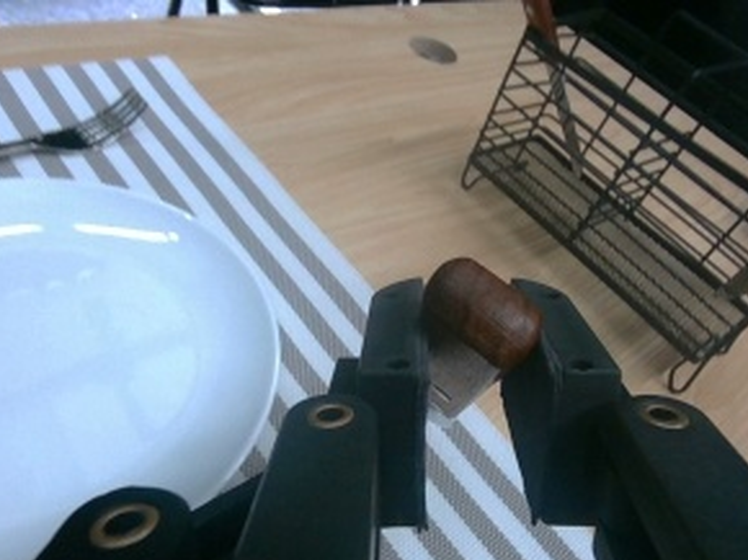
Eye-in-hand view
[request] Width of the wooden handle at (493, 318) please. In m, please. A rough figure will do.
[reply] Maybe 0.01 meters.
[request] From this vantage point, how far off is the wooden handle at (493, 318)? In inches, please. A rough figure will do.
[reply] I'd say 3 inches.
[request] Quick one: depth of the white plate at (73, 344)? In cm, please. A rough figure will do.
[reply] Close to 25 centimeters.
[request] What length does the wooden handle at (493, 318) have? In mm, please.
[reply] 19 millimeters.
